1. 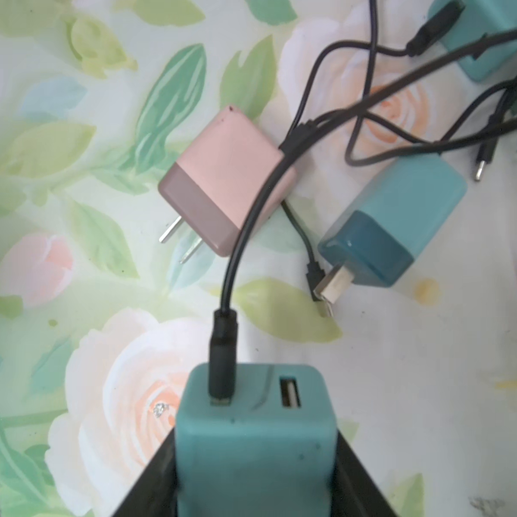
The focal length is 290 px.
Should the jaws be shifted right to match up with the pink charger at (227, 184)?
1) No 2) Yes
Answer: 1)
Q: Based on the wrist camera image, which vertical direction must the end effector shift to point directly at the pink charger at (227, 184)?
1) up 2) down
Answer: 1)
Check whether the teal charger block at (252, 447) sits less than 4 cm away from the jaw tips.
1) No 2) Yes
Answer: 2)
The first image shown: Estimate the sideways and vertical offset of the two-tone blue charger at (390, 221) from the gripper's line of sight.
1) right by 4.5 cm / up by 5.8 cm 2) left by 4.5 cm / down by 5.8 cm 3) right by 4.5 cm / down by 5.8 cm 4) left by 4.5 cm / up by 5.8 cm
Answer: 1)
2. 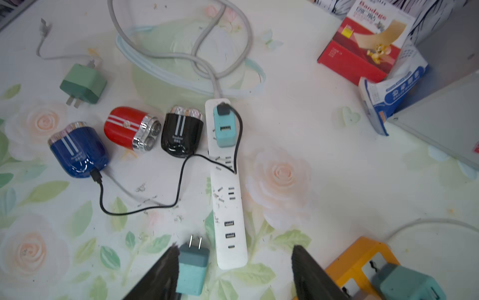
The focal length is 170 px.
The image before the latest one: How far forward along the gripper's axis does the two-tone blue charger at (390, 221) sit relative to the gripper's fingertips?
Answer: 3.0 cm.
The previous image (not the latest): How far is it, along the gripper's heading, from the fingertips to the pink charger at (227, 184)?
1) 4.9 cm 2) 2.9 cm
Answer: 1)
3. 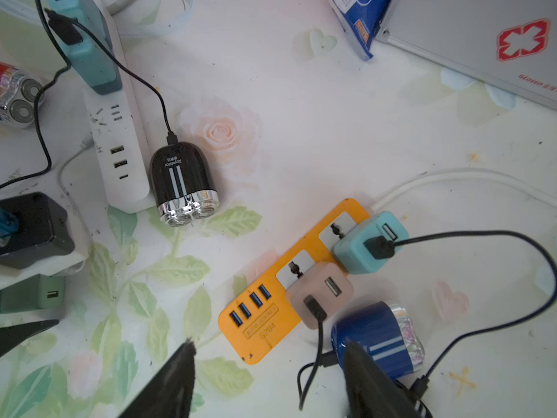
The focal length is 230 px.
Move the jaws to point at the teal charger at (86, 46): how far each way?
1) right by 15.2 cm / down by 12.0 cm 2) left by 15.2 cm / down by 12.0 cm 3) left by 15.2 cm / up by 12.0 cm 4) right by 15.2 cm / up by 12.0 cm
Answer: 3)
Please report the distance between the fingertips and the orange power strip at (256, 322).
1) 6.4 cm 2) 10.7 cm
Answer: 2)
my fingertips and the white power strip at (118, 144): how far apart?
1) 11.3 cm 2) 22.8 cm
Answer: 2)
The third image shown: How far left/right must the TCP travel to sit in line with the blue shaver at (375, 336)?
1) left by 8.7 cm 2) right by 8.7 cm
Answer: 2)
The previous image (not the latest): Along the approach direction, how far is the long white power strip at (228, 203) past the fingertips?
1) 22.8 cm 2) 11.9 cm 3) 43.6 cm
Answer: 2)
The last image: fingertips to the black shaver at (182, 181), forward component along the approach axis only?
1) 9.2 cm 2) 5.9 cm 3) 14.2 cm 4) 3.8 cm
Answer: 3)
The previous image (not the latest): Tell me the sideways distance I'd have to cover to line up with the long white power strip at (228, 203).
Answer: Left by 1.1 cm.
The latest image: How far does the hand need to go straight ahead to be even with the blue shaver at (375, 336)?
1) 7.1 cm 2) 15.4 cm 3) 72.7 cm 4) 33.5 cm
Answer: 1)
